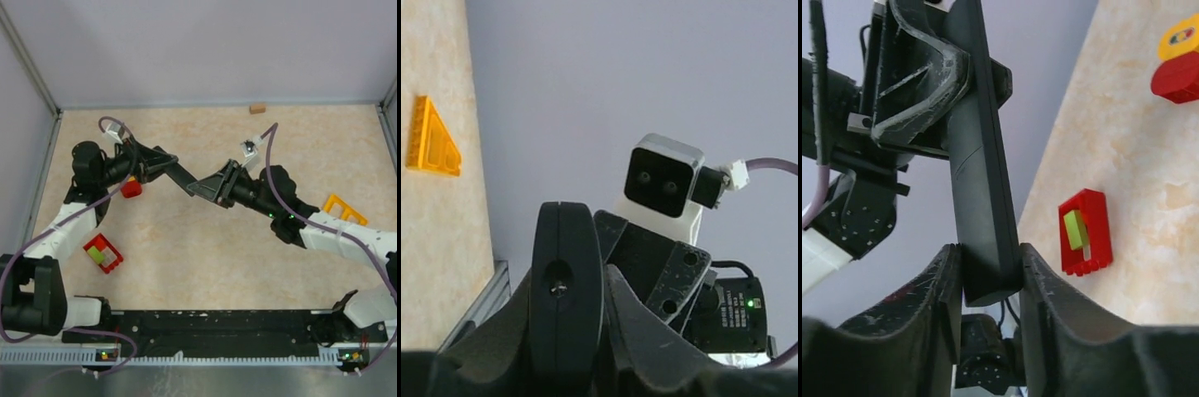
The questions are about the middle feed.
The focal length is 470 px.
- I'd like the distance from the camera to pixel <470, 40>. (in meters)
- 0.819m
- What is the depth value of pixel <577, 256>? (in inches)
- 3.8in
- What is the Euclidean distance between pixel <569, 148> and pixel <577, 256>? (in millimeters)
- 767mm
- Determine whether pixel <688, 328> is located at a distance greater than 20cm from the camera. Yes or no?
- yes
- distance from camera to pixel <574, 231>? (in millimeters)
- 98mm
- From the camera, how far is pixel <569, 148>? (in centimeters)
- 85.4cm
